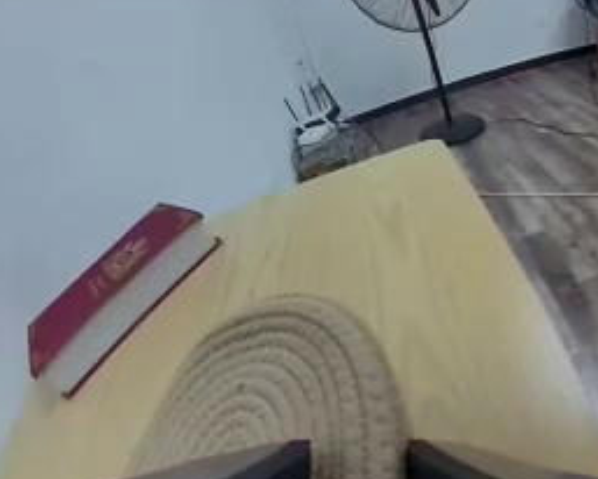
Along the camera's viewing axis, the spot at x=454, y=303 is 0.24 metres out.
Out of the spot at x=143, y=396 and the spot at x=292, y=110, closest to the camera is the spot at x=143, y=396.
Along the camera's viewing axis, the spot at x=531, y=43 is 2.25 metres out.
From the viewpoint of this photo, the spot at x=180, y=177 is 0.98 metres away.
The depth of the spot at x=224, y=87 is 1.43 metres.
